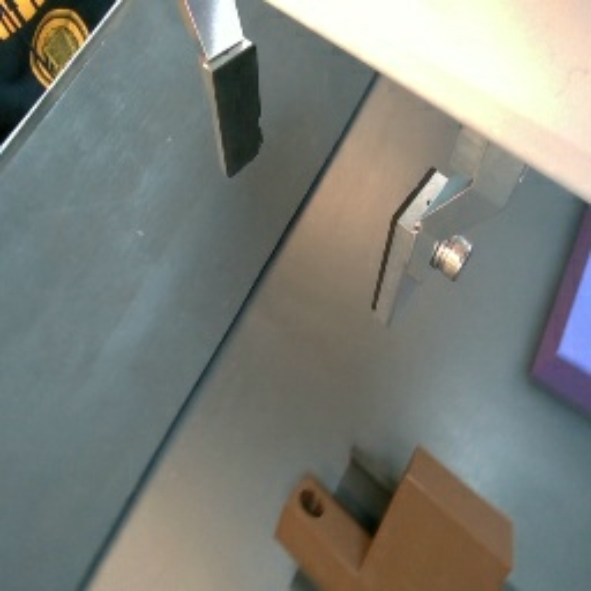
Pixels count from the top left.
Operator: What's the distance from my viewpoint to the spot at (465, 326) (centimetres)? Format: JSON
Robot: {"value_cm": 32}
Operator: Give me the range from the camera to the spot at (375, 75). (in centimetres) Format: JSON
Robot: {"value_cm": 42}
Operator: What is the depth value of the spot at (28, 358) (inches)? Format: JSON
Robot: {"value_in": 11}
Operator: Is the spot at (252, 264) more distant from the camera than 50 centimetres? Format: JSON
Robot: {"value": false}
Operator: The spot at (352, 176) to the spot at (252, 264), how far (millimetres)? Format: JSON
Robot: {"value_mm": 129}
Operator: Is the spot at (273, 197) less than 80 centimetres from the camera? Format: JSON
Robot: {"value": true}
